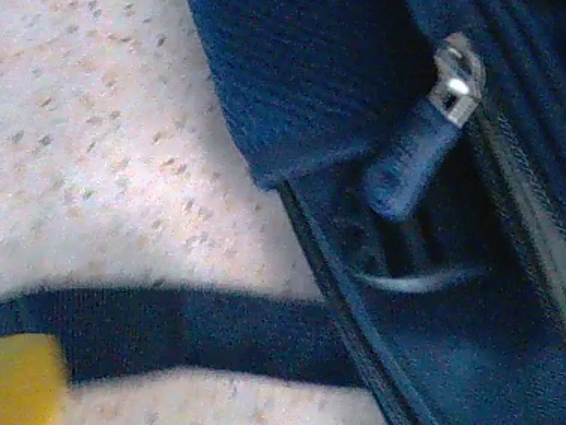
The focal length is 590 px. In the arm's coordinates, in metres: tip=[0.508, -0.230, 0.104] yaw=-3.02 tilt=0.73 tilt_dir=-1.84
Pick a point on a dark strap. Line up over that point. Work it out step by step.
Dark strap: pixel (162, 332)
Where the gripper would land: (229, 326)
Gap right in the image ~ -0.018 m
Gap up in the image ~ -0.002 m
Image right, in the arm's axes = (cos(yaw), sin(yaw)) = (cos(-3.02), sin(-3.02)) = (-0.993, -0.121)
Image up, in the arm's axes = (-sin(yaw), cos(yaw)) = (0.121, -0.993)
Move = gap right * image right + gap up * image up = -0.018 * (-0.993, -0.121) + (-0.002) * (0.121, -0.993) = (0.018, 0.004) m
New position = tip + move = (0.508, -0.230) + (0.018, 0.004) = (0.526, -0.226) m
Length of the move = sqrt(0.018**2 + 0.004**2) = 0.018 m
Lined up before moving (within 0.02 m)? 0.018 < 0.02, so yes
